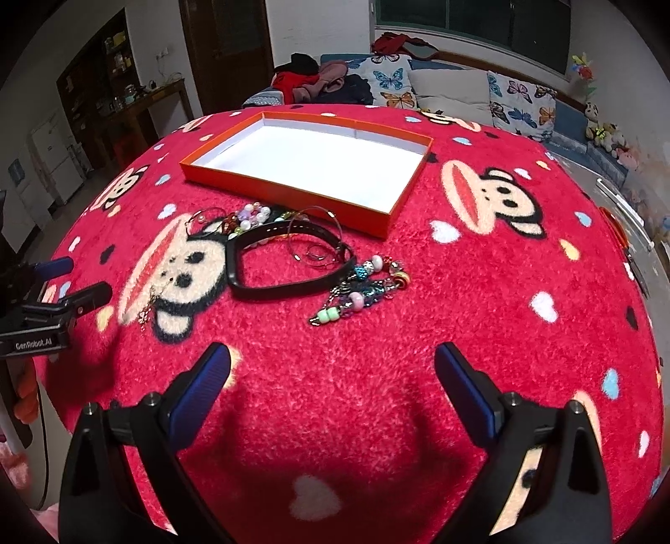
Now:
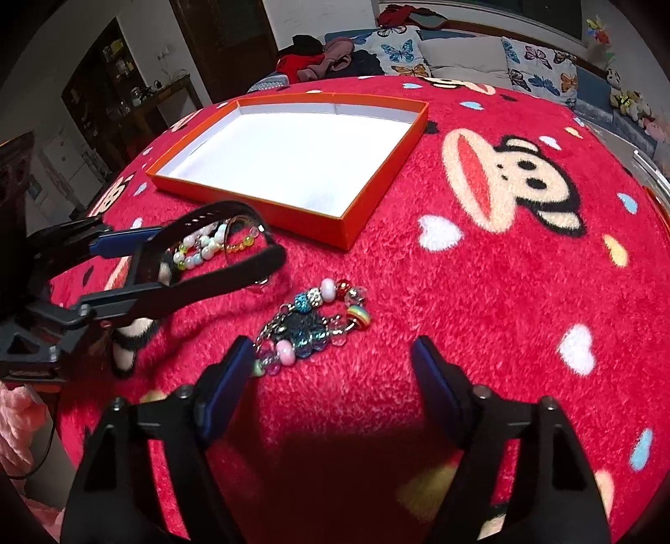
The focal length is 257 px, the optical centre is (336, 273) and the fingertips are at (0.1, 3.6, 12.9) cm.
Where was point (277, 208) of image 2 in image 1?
[337, 203]
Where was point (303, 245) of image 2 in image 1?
[350, 235]
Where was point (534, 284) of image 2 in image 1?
[510, 266]
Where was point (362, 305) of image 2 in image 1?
[403, 272]
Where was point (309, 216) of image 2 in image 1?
[364, 211]
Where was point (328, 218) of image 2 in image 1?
[379, 213]
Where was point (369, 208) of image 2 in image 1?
[398, 212]
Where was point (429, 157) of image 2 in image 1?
[432, 180]
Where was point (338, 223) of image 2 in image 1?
[387, 217]
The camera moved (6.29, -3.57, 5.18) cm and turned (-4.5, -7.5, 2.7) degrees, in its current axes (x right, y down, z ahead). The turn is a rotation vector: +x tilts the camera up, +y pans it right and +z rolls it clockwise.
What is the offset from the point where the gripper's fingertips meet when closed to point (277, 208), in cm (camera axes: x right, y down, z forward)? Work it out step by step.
Same point in image 1: (337, 203)
Lens distortion: small
Without the rotation = (337, 203) rotated by (4.5, 7.5, -2.7) degrees = (367, 179)
Disparity in x = 367 - 277 = 90 px
Pixels from centre = 367 - 336 = 31 px
Depth = (focal length * move right - pixels from centre * move ahead) / disparity = (257 * 6.29 - 31 * 5.18) / 90 = (1616.53 - 160.58) / 90 = 1455.95 / 90 = 16.2 cm
Right of the camera: about -3.9 cm
Down from the camera: about -4.3 cm
Offset = (right, down, depth) - fingertips = (-3.9, -4.3, 16.2) - (0.1, 3.6, 12.9) = (-4.0, -7.9, 3.3) cm
If I closed now, would that point be between the fingertips? no
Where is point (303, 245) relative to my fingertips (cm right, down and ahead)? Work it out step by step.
Same point in image 1: (350, 235)
Lens distortion: small
Without the rotation = (350, 235) rotated by (4.5, 7.5, -2.7) degrees = (382, 212)
Disparity in x = 382 - 303 = 79 px
Pixels from centre = 382 - 336 = 46 px
Depth = (focal length * move right - pixels from centre * move ahead) / disparity = (257 * 6.29 - 46 * 5.18) / 79 = (1616.53 - 238.28) / 79 = 1378.25 / 79 = 17.4 cm
Right of the camera = (x - centre x) * depth / focal length = (303 - 336) * 17.4 / 257 = -2.2 cm
Down from the camera = (y - centre y) * depth / focal length = (245 - 273) * 17.4 / 257 = -1.9 cm
Offset = (right, down, depth) - fingertips = (-2.2, -1.9, 17.4) - (0.1, 3.6, 12.9) = (-2.3, -5.5, 4.5) cm
If I closed now, would that point be between the fingertips? no
